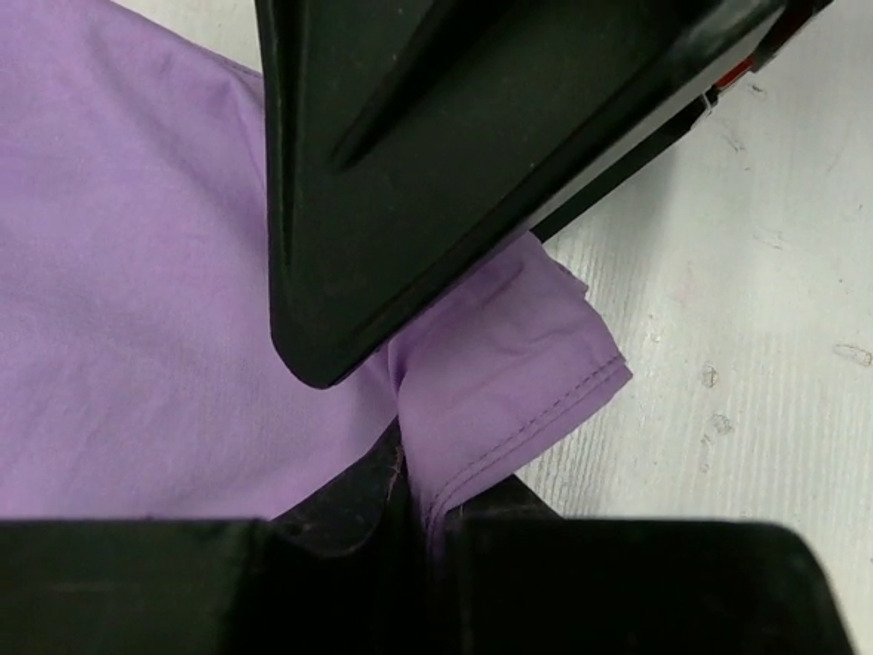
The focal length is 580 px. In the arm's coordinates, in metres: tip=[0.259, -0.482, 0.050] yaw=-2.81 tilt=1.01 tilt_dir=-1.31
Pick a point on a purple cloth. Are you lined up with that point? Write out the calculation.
Purple cloth: pixel (153, 403)
Where the gripper would land if lowered straight down: (436, 427)
Offset right in the picture ≈ -0.082 m
Offset up in the picture ≈ 0.007 m
Picture right, in the arm's axes = (cos(yaw), sin(yaw)) = (cos(-2.81), sin(-2.81)) = (-0.946, -0.326)
Picture up, in the arm's axes = (-sin(yaw), cos(yaw)) = (0.326, -0.946)
Move = offset right × picture right + offset up × picture up = -0.082 × (-0.946, -0.326) + 0.007 × (0.326, -0.946) = (0.080, 0.020) m
Goal = tip + move = (0.259, -0.482) + (0.080, 0.020) = (0.339, -0.462) m
Distance to move = √(0.080² + 0.020²) = 0.082 m
Lined up (within 0.02 m)? 0.082 ≥ 0.02, so no
